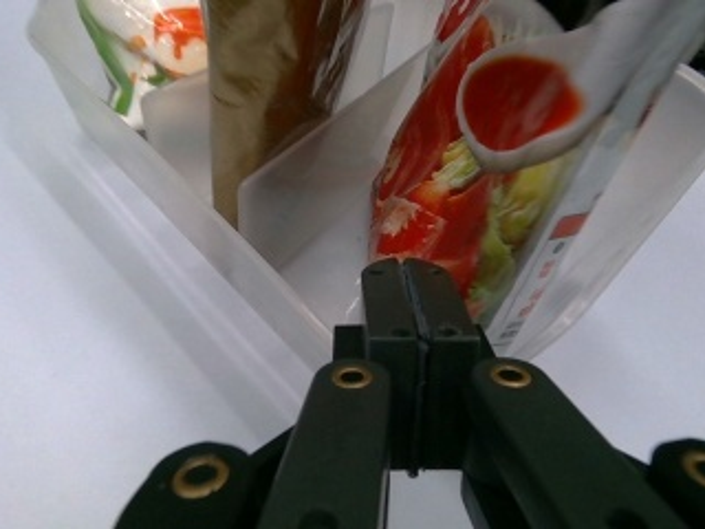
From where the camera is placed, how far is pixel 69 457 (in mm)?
151

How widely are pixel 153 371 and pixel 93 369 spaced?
2.0 centimetres

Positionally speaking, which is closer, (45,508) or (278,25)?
(278,25)

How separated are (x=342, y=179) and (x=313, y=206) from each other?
0.018 meters

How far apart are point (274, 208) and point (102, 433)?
93 millimetres

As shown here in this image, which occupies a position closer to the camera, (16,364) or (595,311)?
(16,364)

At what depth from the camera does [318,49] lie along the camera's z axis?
0.397 ft

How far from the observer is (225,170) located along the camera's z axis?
14.3cm

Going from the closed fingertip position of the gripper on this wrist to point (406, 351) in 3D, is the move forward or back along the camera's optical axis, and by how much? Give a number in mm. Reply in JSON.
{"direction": "back", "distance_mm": 35}

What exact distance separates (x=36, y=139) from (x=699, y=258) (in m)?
0.329

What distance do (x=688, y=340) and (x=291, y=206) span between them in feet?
0.600

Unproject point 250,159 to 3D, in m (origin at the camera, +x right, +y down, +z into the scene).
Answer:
(-0.030, -0.030, 0.139)

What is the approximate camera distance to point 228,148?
0.135m

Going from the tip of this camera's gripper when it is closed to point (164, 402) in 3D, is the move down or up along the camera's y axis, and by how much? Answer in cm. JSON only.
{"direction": "down", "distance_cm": 4.1}

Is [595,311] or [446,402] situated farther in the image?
[595,311]

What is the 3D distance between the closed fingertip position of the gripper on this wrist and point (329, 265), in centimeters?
9.5

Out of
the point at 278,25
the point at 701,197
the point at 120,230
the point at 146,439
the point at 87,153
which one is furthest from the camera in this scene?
the point at 701,197

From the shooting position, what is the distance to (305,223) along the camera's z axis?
0.193m

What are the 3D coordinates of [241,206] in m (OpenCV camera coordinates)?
(-0.034, -0.018, 0.147)

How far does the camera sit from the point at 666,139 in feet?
0.543

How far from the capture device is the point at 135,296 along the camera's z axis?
186mm

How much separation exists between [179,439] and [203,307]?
0.050 m

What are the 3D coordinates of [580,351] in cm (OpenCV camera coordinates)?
(9.5, 3.6, 19.7)

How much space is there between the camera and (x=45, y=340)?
0.172m

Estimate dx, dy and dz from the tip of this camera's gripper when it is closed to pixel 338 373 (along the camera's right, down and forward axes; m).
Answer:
(-0.013, 0.010, -0.041)

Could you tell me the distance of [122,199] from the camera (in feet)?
0.693

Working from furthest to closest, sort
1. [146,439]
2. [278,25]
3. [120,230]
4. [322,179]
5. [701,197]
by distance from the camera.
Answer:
[701,197], [120,230], [322,179], [146,439], [278,25]
